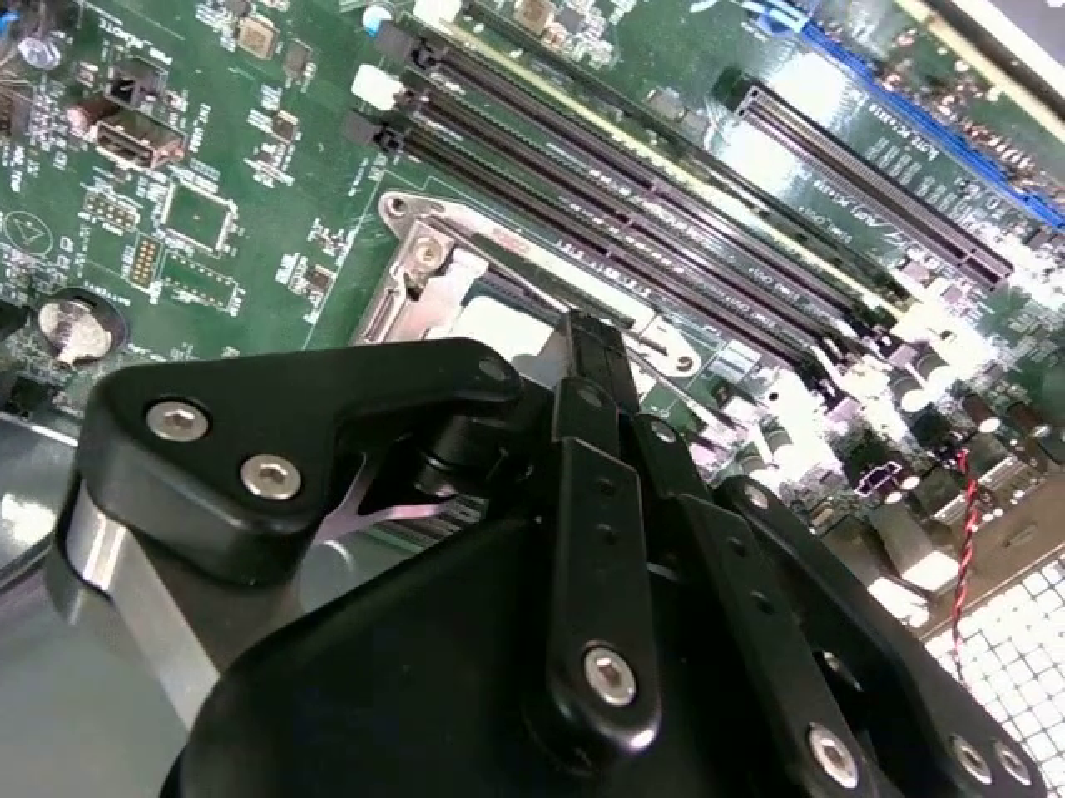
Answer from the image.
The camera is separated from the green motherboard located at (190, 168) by 0.17m.
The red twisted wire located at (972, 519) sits 0.19m from the camera.
